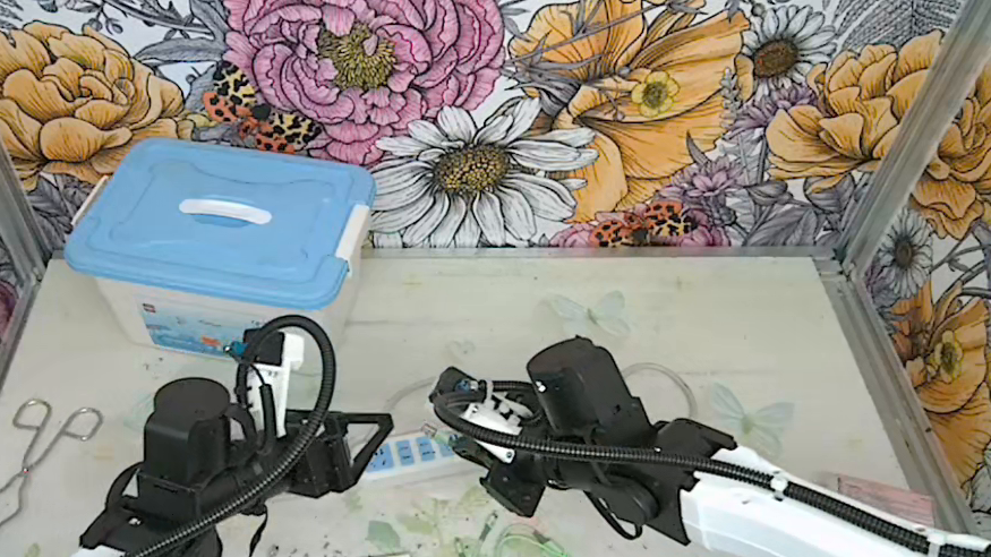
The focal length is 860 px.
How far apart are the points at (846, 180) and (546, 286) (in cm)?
43.8
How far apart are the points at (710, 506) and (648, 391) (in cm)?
52.0
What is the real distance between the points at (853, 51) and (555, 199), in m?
0.40
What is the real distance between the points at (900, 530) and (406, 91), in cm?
77.6
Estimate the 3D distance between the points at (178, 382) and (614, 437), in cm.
34.0
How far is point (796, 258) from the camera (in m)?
1.26
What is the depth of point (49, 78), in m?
1.06
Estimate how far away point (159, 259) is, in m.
0.99
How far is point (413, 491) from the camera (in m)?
0.99
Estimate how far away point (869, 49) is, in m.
1.04
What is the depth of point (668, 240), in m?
1.28
